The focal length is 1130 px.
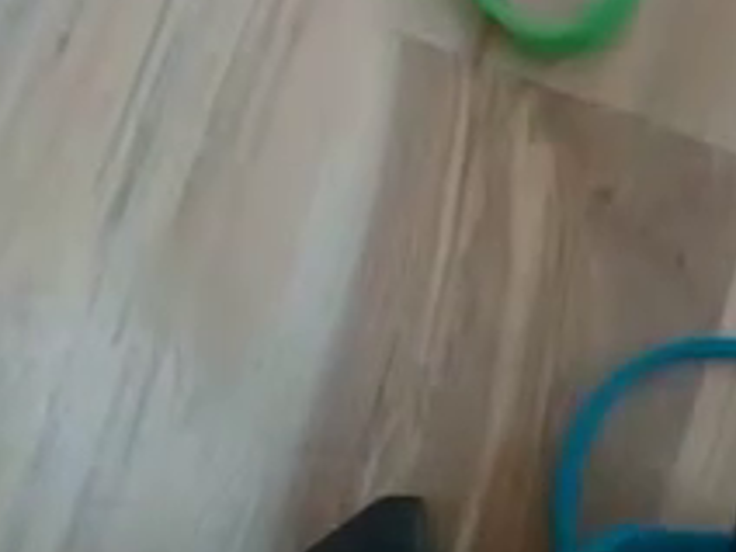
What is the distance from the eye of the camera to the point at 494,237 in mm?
100

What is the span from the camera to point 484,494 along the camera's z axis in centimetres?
9.6

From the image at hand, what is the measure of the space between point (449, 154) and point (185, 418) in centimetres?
3.3

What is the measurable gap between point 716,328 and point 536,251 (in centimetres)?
1.7

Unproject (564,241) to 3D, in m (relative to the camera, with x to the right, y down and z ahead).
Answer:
(0.018, -0.003, 0.099)

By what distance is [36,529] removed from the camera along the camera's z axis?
9.7cm

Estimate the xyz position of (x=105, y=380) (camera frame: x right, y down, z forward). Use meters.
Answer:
(-0.022, 0.009, 0.099)

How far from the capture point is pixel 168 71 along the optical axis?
0.103 metres

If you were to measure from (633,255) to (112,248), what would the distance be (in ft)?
0.150

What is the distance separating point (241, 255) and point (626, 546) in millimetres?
42

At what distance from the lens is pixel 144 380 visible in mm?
98

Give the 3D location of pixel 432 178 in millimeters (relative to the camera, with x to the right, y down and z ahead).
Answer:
(6, -9, 101)

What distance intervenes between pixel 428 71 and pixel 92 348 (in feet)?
0.125

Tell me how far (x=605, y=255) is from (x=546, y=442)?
0.017m

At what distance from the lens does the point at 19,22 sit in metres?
0.104

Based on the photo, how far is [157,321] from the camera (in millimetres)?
99

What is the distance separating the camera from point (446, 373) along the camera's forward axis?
3.85 inches

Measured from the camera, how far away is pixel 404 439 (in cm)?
9.7
